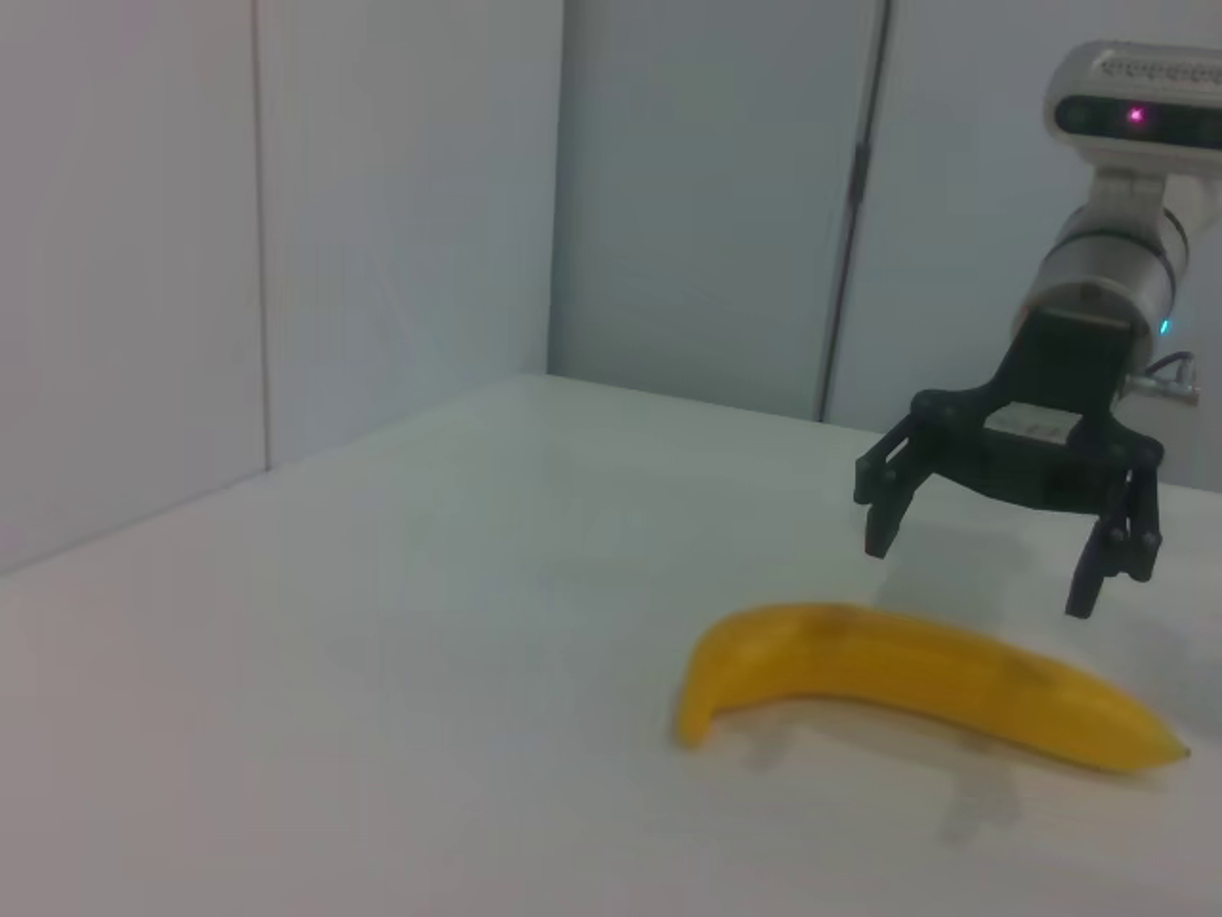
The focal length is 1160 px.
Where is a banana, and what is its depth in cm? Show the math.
Location: (917, 681)
Endpoints: (686, 670), (1133, 698)
Span in the image = √((1133 − 686)² + (698 − 670)²) = 448 px
True span ≈ 17.1 cm
Distance from the camera = focal length × true span / span in the image = 1160 × 17.1 / 448 = 44.3 cm
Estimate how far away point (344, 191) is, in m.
0.71
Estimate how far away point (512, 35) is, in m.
0.86
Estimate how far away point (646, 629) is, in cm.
53.4
